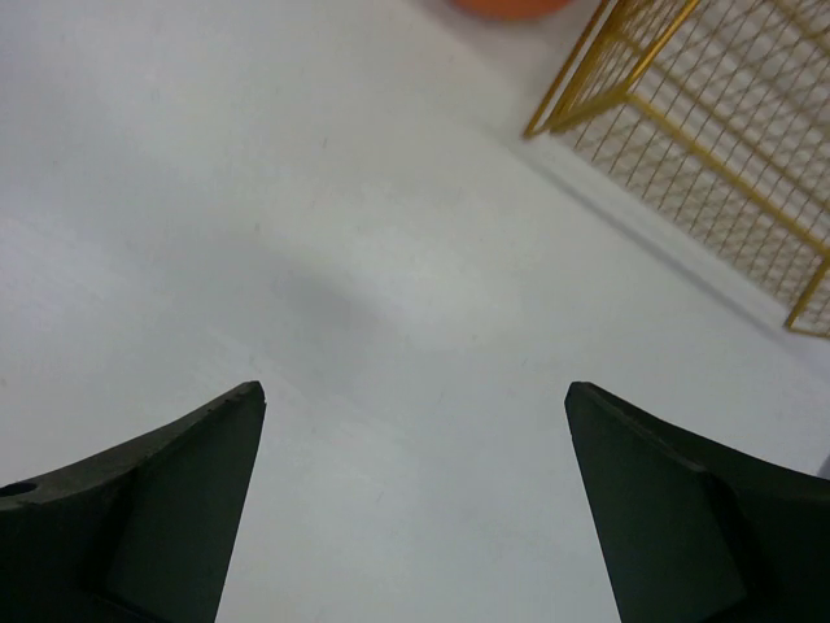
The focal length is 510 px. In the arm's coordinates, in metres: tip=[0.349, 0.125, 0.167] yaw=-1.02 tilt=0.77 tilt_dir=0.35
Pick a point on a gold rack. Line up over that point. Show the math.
Gold rack: pixel (695, 100)
Where the gripper would land: (363, 329)
Error right in the picture ≈ 0.223 m
Error up in the picture ≈ 0.148 m
Picture right, in the arm's axes = (cos(yaw), sin(yaw)) = (cos(-1.02), sin(-1.02)) = (0.523, -0.852)
Picture up, in the arm's axes = (-sin(yaw), cos(yaw)) = (0.852, 0.523)
Move = error right × picture right + error up × picture up = 0.223 × (0.523, -0.852) + 0.148 × (0.852, 0.523) = (0.243, -0.113) m
Goal = tip + move = (0.349, 0.125) + (0.243, -0.113) = (0.592, 0.012) m
Length of the move = √(0.243² + (-0.113)²) = 0.268 m
Lined up before moving (within 0.02 m)? 0.268 ≥ 0.02, so no
